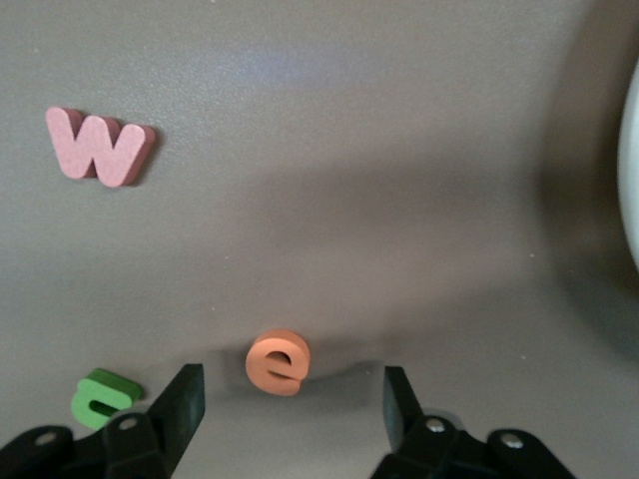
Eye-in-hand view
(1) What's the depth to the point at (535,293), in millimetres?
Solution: Approx. 149 mm.
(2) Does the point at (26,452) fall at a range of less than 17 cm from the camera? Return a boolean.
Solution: True
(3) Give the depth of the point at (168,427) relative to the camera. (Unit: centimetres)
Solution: Approx. 11.9 cm.
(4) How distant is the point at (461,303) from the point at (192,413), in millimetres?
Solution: Approx. 110 mm.
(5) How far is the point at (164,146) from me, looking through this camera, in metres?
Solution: Approx. 0.143 m.
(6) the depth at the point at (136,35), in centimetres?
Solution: Approx. 13.5 cm.
